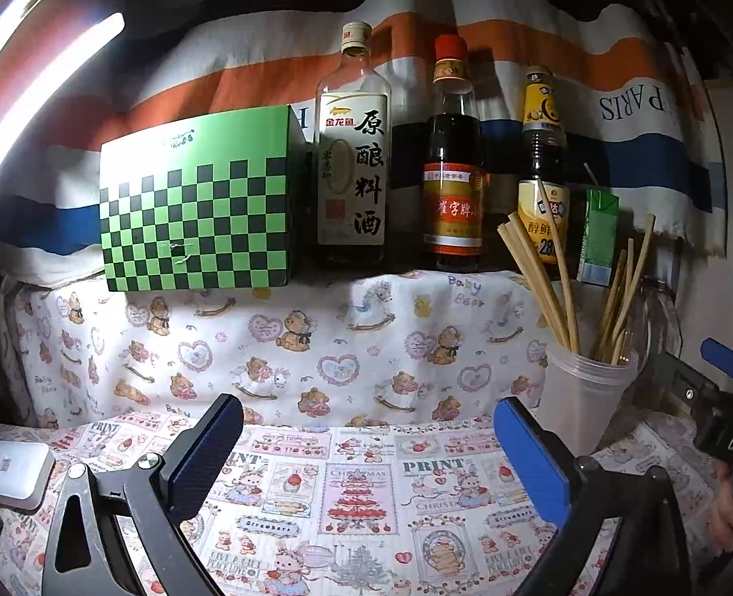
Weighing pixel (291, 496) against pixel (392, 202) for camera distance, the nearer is pixel (291, 496).
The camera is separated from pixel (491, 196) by 30.6 centimeters.
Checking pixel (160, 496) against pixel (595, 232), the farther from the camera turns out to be pixel (595, 232).
